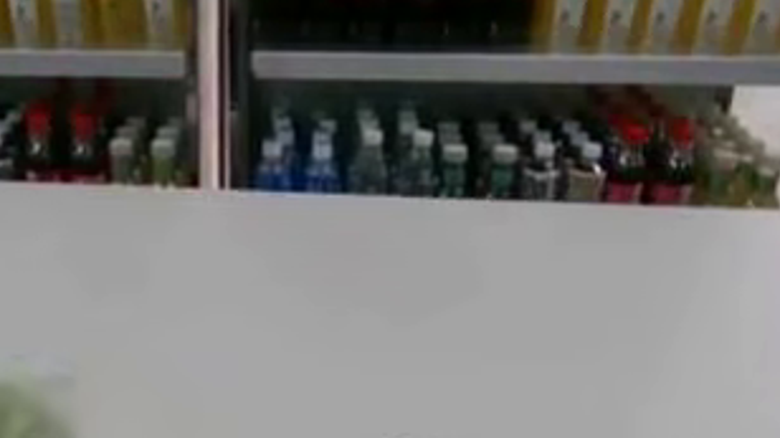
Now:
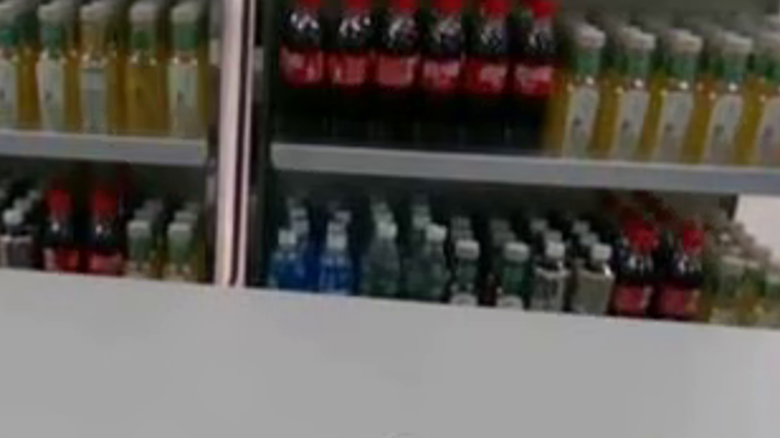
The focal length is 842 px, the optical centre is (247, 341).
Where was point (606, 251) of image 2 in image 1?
[596, 150]
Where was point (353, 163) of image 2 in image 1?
[336, 68]
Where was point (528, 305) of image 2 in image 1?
[520, 200]
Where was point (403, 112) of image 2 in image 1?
[386, 12]
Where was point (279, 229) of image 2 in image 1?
[264, 140]
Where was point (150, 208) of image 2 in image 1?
[132, 126]
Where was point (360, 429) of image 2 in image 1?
[335, 320]
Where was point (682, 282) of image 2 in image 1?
[673, 178]
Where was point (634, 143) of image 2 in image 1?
[624, 34]
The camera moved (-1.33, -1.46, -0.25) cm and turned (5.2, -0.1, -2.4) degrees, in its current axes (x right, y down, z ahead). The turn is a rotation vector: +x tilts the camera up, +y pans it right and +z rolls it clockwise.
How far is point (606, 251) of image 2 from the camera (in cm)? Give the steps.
Match in image 1: (596, 150)
Lens distortion: small
With the camera's turn undone = (596, 150) rotated by (-5.2, 0.1, 2.4) degrees = (598, 243)
Parallax in x = 598 - 606 = -8 px, too small to triangulate
Depth: about 136.0 cm
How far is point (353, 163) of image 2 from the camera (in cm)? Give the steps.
Match in image 1: (336, 68)
Lens distortion: small
With the camera's turn undone = (336, 68) rotated by (-5.2, 0.1, 2.4) degrees = (345, 154)
Parallax in y = 154 - 163 = -9 px, too small to triangulate
Depth: about 131.9 cm
